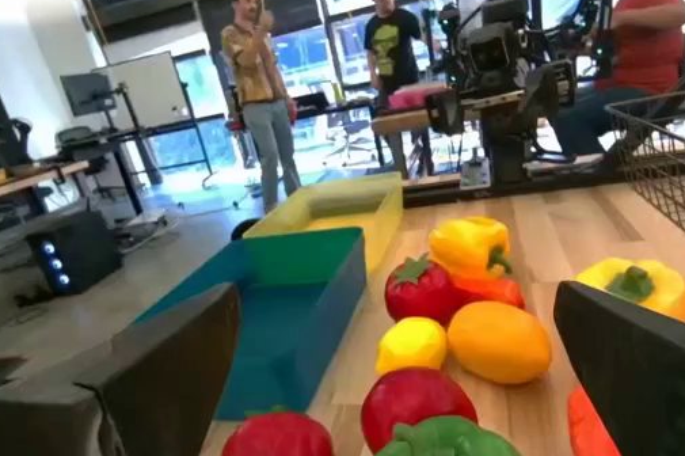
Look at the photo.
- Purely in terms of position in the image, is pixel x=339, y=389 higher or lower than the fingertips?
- Lower
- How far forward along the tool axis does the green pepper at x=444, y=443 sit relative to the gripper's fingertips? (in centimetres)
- 6.0 cm
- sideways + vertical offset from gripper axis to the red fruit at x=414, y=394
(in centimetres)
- Right 2.3 cm, down 12.4 cm
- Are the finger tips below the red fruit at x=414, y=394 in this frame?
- No
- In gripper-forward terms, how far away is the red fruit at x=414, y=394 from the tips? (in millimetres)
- 113 mm
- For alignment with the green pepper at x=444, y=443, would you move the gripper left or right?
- Right
